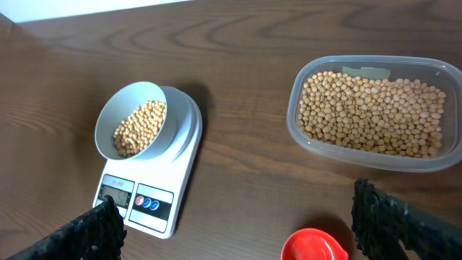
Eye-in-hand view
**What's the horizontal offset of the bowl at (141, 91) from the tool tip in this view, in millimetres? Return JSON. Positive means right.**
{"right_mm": -134}

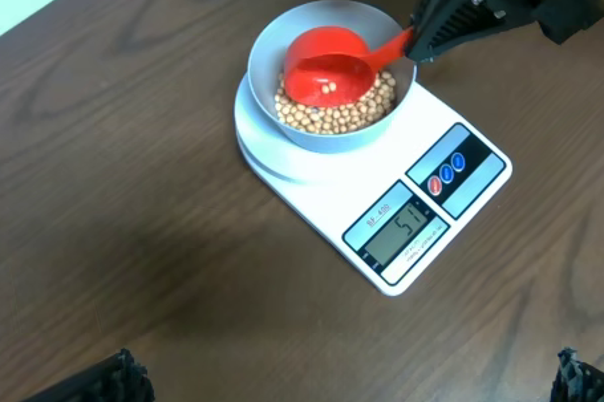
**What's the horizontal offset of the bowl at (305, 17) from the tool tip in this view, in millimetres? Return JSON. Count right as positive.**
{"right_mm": -35}

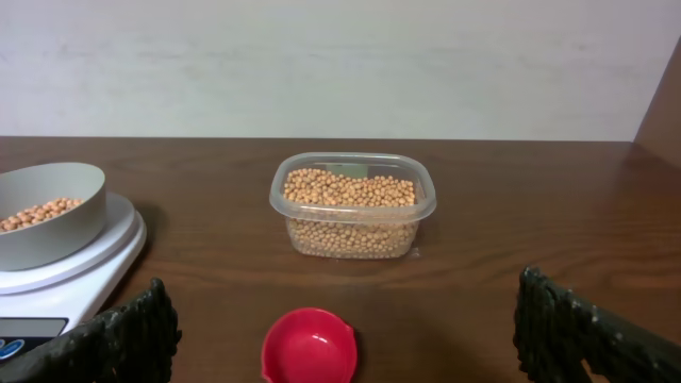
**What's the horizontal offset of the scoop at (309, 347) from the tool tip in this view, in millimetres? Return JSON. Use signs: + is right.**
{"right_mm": -21}

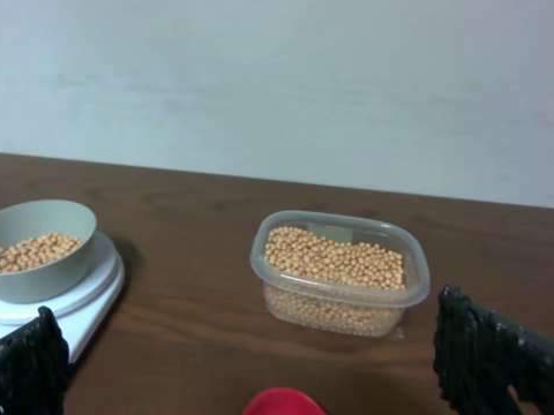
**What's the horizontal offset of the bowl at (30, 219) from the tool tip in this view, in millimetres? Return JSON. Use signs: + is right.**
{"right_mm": -222}

